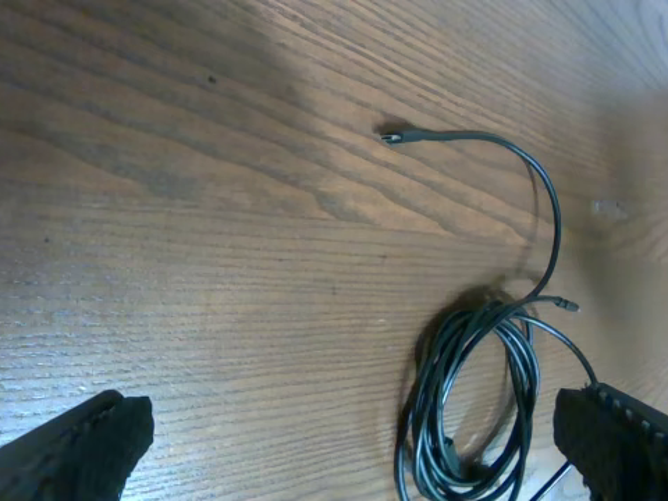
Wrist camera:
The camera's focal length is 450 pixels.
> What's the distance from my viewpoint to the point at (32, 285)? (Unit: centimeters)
About 15.8 cm.
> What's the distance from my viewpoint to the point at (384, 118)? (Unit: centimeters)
About 25.2 cm.
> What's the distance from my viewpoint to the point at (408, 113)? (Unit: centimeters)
About 26.3 cm.
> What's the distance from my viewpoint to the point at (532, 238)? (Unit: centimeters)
About 34.8 cm.
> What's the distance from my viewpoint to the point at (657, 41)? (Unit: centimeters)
About 50.4 cm.
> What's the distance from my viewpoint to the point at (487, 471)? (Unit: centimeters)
About 30.5 cm.
